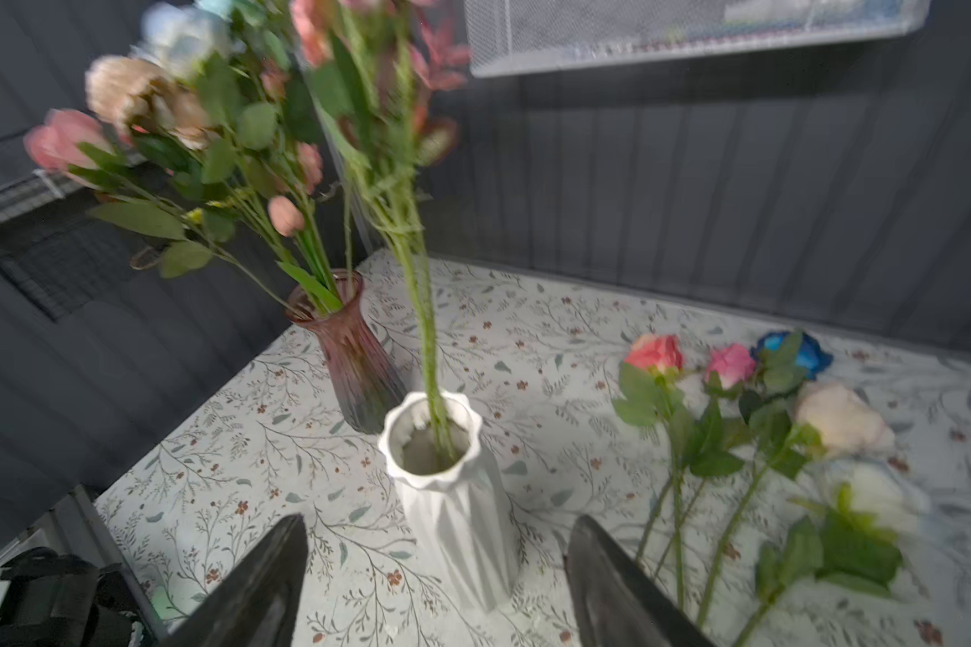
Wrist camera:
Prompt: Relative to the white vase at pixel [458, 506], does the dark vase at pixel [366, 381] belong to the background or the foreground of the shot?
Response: the background

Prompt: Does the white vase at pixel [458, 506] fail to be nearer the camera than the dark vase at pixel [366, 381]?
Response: no

